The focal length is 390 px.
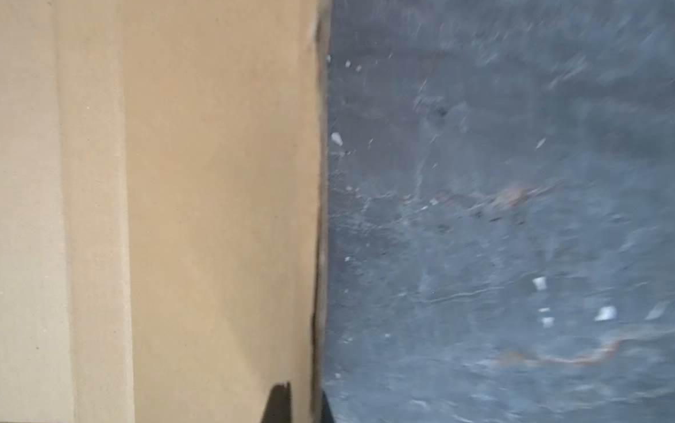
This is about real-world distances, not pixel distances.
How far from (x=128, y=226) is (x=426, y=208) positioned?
0.615ft

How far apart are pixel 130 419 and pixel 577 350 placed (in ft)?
0.957

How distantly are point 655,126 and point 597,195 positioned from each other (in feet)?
0.186

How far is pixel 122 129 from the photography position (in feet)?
0.697

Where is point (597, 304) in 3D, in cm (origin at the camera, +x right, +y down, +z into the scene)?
(16.9, 5.6, 27.8)

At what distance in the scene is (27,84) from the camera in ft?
0.691

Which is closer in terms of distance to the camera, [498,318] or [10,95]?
[10,95]

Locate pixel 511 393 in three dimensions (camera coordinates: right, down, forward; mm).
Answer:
(113, 112, 277)

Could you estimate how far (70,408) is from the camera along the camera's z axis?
0.240 m

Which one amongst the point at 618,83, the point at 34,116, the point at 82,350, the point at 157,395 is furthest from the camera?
the point at 618,83

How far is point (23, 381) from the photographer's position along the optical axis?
23.6 centimetres

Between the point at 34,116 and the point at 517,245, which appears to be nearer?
the point at 34,116

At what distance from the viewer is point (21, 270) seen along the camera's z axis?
8.91 inches

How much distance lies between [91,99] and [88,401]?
0.581ft

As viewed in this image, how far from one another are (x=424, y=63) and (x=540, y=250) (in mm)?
140

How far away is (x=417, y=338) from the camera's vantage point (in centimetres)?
26.9

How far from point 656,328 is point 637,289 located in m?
0.027

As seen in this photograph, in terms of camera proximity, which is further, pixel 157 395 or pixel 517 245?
pixel 517 245

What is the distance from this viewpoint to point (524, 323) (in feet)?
0.901

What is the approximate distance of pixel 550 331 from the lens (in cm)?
27.7

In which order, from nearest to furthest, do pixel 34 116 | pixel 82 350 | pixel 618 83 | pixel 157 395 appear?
1. pixel 157 395
2. pixel 34 116
3. pixel 82 350
4. pixel 618 83

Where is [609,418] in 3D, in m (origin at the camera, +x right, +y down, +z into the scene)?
(0.177, 0.127, 0.284)

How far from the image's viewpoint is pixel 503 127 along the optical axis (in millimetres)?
265
